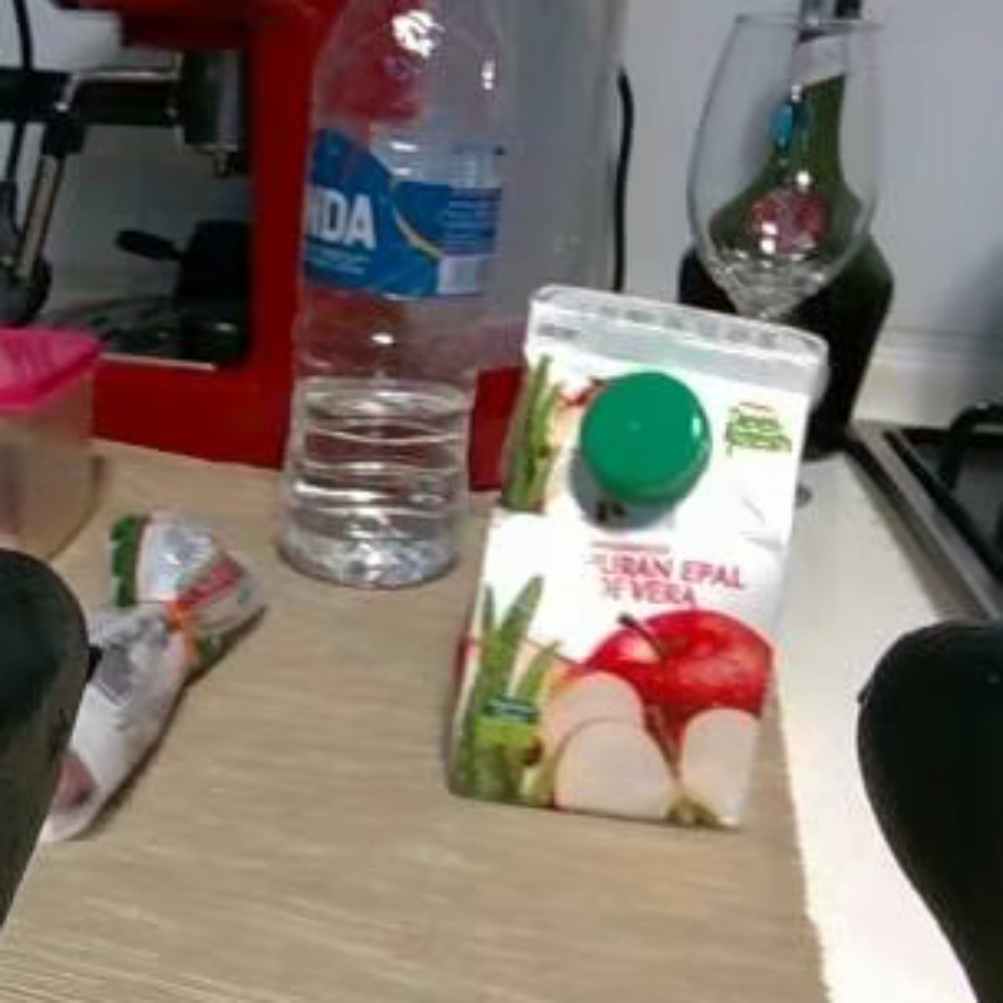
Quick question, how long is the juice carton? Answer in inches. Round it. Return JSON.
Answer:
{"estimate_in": 5}
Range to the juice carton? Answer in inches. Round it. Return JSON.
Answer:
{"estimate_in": 12}
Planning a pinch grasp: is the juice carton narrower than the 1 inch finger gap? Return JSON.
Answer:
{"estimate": false}
